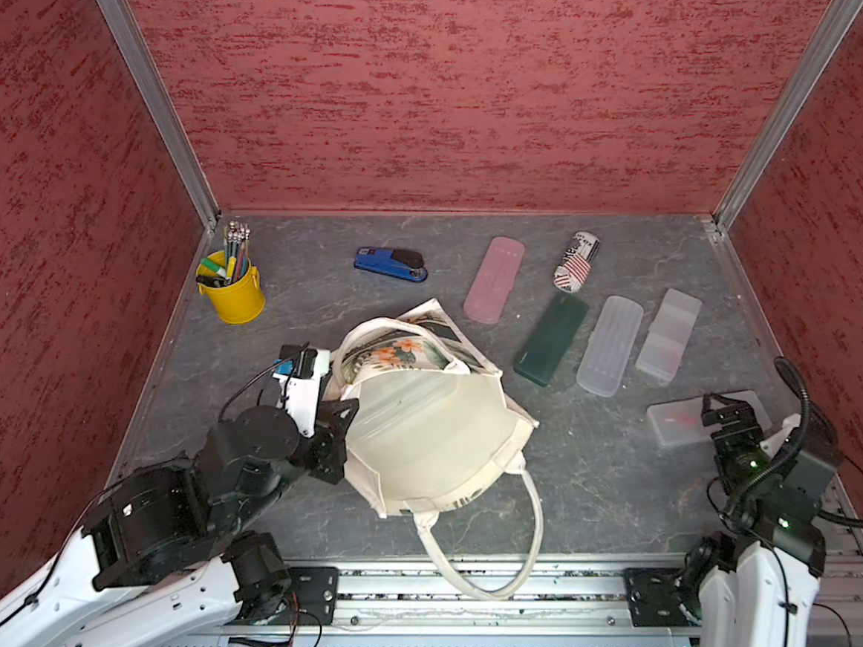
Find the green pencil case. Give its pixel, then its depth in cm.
(553, 336), 103.3 cm
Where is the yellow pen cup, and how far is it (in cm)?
(227, 274), 98.6 cm
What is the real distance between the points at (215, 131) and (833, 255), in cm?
118.2
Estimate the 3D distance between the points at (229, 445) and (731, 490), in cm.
69.1
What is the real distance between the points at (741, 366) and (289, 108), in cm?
98.6
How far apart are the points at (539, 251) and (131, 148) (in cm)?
81.7
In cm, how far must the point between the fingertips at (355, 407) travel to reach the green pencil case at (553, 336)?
48.9
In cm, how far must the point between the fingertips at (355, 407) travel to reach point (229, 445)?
23.6
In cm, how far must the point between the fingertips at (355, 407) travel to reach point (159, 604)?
29.1
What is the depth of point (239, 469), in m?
0.448
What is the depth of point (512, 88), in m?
1.009
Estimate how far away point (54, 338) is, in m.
0.773
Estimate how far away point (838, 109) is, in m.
0.918
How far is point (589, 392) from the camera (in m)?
0.961
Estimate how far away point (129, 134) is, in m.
0.959
